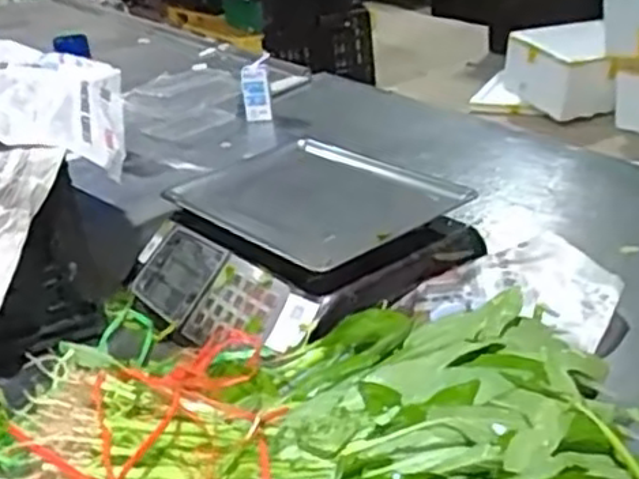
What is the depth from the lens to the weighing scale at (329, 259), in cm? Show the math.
Opposite edges: (142, 306), (461, 184)
Real size parallel to the image plane ≈ 42.2 cm
Apparent size = sqrt((461 - 142)^2 + (306 - 184)^2) = 342 px
Focal length ≈ 810 px
Distance from the camera = focal length * real size / apparent size = 810 * 42.2 / 342 = 99.9 cm
